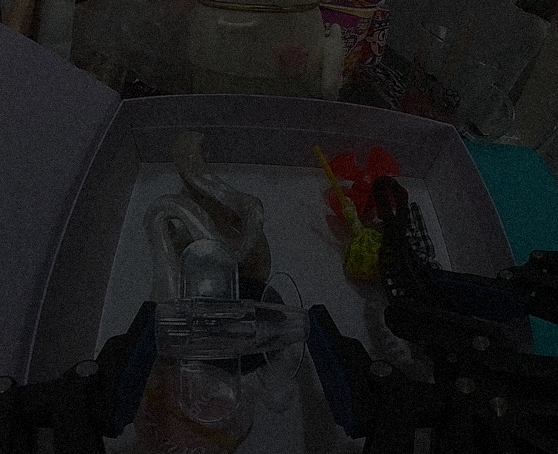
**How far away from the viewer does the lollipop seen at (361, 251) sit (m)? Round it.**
0.16

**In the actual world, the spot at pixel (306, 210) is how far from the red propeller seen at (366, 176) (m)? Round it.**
0.04

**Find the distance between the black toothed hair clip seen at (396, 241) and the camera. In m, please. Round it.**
0.14

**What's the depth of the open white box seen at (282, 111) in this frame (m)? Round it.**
0.17

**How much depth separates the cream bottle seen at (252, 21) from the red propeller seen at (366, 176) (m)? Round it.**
0.03

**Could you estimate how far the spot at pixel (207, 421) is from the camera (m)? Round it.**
0.11

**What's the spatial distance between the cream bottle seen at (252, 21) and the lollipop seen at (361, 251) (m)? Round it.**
0.14

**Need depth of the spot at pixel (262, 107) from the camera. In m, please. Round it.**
0.17

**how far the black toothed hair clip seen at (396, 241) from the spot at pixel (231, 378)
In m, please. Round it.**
0.10

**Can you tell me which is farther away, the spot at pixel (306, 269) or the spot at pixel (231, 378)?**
spot at pixel (306, 269)

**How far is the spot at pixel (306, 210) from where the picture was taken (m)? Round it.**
0.19

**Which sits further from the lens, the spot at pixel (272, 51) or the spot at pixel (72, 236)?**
spot at pixel (272, 51)

